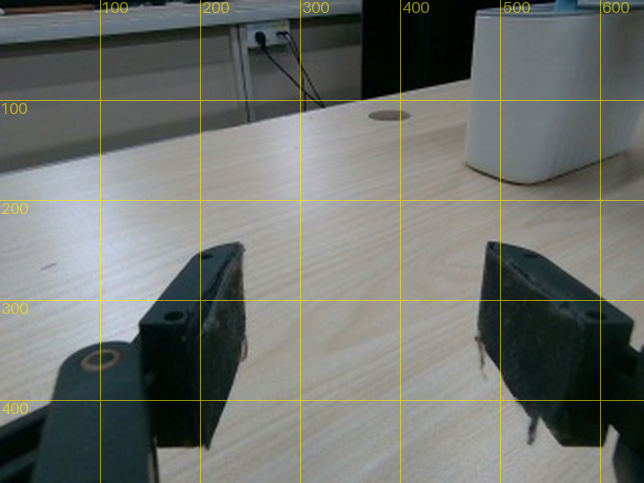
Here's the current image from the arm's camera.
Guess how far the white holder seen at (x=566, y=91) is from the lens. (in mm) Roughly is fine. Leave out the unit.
282

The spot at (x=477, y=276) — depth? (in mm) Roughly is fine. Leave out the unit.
224

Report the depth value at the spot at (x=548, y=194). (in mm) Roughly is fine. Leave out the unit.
306

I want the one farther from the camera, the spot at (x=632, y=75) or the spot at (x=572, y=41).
spot at (x=632, y=75)

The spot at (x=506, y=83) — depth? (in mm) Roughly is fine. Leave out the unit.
292

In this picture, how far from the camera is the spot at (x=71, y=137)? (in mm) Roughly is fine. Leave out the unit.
1375

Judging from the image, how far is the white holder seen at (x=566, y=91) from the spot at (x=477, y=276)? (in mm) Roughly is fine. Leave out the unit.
152

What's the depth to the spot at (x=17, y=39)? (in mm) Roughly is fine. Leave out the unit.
1170

